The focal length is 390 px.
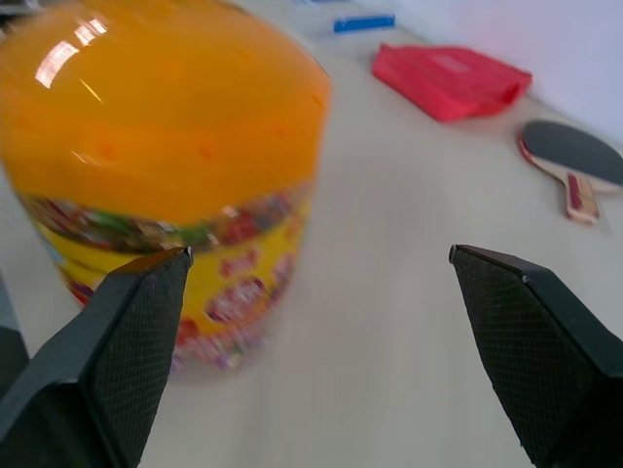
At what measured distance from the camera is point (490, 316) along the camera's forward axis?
83 millimetres

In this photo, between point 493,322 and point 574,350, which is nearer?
point 574,350

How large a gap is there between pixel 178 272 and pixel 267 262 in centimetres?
9.0

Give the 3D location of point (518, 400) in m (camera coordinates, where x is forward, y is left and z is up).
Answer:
(0.073, -0.041, -0.033)

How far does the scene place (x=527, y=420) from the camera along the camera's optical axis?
7.0 cm

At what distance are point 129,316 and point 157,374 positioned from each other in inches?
0.70

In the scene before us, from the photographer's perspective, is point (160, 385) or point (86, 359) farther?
point (160, 385)

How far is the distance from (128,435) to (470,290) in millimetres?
79

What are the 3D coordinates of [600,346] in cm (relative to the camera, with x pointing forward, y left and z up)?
(5.9, -4.6, -1.8)

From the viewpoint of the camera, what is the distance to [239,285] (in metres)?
0.181

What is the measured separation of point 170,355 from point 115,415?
0.025 metres

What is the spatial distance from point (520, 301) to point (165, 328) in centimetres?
7.2

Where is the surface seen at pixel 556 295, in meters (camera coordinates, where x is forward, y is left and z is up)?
(0.069, -0.045, -0.012)

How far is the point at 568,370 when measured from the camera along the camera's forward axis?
0.199 feet

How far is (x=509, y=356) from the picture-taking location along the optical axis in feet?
0.247

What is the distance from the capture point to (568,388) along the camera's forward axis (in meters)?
0.061

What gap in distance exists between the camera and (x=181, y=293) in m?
0.095

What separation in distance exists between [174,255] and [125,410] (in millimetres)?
37

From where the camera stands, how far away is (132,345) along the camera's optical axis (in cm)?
6.7

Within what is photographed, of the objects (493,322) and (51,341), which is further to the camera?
(493,322)

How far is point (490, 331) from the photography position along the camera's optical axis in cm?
8.3
